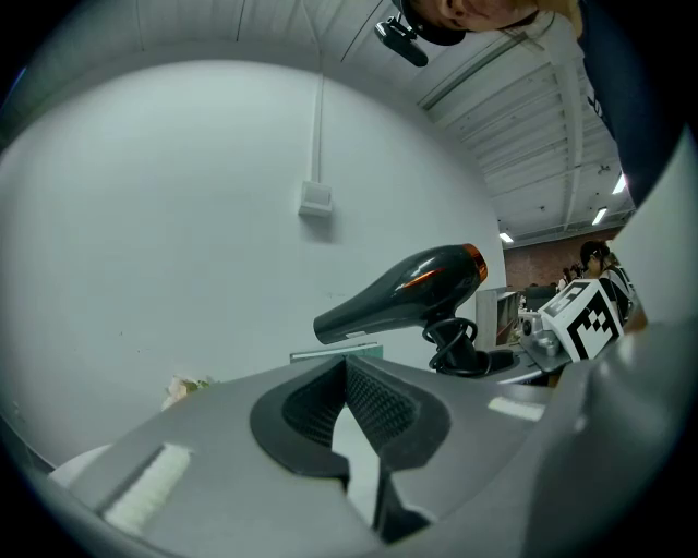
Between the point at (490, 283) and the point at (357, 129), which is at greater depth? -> The point at (490, 283)
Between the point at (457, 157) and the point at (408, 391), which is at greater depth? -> The point at (457, 157)
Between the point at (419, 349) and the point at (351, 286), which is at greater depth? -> The point at (419, 349)
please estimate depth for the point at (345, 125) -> 53.9 centimeters
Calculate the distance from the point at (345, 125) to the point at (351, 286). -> 66.4 centimeters
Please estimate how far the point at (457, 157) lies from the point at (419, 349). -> 157.1 centimeters
